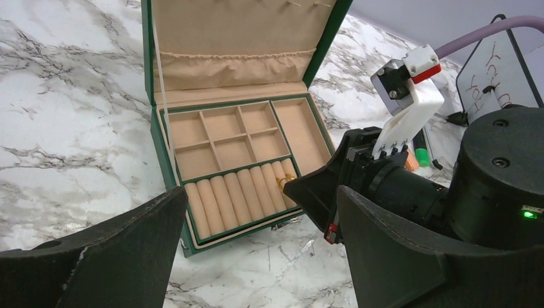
**Question:** Right or left: which way to slide the gripper toward the green box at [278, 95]?
**Answer:** right

**Question:** Range to the green box in inches?
**Answer:** 16 inches

